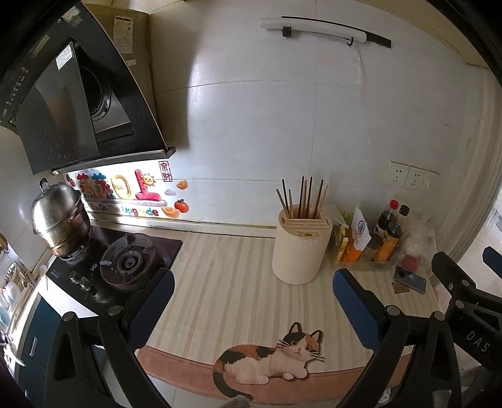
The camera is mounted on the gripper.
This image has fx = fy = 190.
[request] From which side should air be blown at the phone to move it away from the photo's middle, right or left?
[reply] left
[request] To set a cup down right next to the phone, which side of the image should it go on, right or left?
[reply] right
